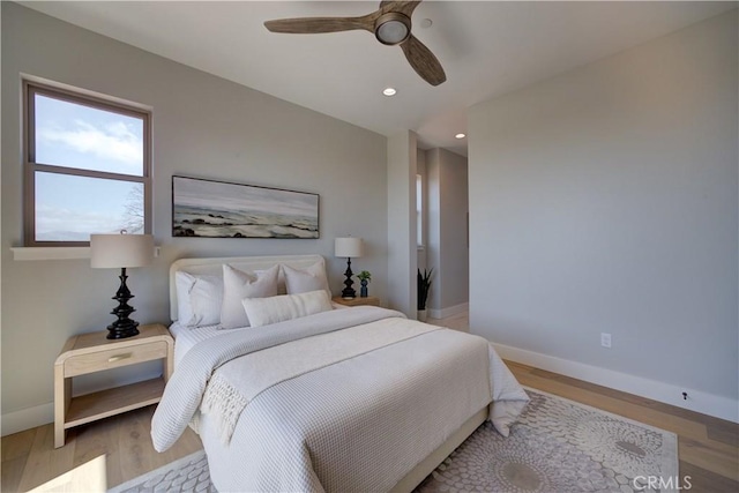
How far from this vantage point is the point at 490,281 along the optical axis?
340 centimetres

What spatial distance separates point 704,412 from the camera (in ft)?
7.16

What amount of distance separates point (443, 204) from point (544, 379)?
3.06 m

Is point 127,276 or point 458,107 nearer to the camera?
point 127,276

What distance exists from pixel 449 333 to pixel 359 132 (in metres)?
3.04

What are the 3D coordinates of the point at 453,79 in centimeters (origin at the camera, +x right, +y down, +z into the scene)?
(81, -163, 291)

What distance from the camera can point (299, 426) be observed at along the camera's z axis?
105 centimetres

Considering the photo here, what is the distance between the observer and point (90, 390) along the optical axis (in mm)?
2217

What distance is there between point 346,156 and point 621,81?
282 cm

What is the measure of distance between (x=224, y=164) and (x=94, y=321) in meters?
1.65

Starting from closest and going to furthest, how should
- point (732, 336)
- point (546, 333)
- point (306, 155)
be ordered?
point (732, 336) < point (546, 333) < point (306, 155)

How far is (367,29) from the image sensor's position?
1.76 metres

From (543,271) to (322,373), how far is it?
2540 mm

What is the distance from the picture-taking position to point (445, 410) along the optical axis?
61.6 inches

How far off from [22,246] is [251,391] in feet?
6.91

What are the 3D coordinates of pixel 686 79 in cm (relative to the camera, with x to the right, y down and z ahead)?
(240, -127, 227)

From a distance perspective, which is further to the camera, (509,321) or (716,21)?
(509,321)

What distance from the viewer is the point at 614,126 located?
2.56 metres

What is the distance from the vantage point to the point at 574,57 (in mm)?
2588

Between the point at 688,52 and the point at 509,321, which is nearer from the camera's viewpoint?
the point at 688,52

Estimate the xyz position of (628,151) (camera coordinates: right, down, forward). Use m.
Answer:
(2.17, -0.79, 2.51)

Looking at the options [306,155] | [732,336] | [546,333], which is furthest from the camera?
[306,155]

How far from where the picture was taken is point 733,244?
210 centimetres
